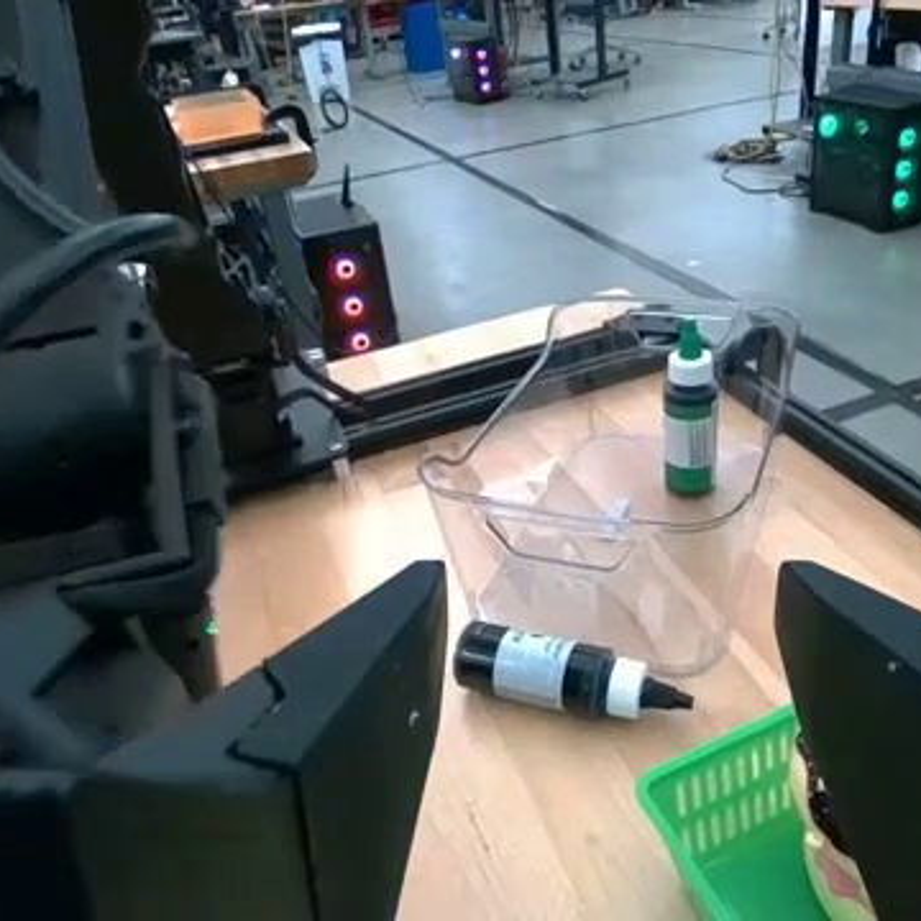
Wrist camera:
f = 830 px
Before grasping the green basket near [715, 796], what lateral and vertical alignment move is needed?
a) 6 cm left, then 19 cm up b) 6 cm left, then 19 cm down c) 6 cm right, then 19 cm down d) 6 cm right, then 19 cm up
c) 6 cm right, then 19 cm down
From the tips of the fingers, how far is it to the green cap near [686, 331]?
a) 120 cm b) 73 cm c) 44 cm d) 26 cm
c) 44 cm
remaining fingertip advance to the green basket near [715, 796]?
a) 8 cm b) 17 cm
b) 17 cm
